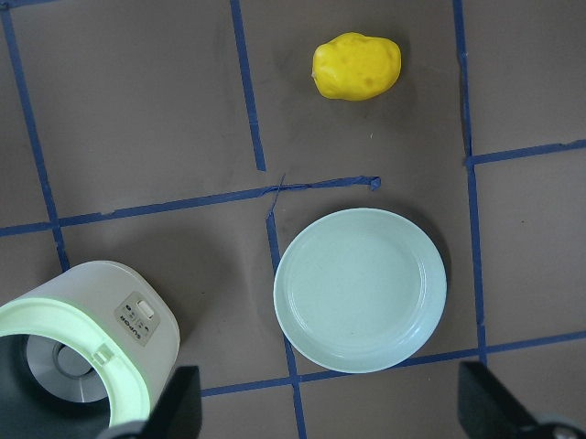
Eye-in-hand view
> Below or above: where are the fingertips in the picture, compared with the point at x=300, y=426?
above
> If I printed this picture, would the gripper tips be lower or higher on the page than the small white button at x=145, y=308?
lower
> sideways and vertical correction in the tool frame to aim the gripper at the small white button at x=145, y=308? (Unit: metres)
0.163 metres left / 0.055 metres down
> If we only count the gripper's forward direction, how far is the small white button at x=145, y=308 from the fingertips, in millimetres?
260 millimetres
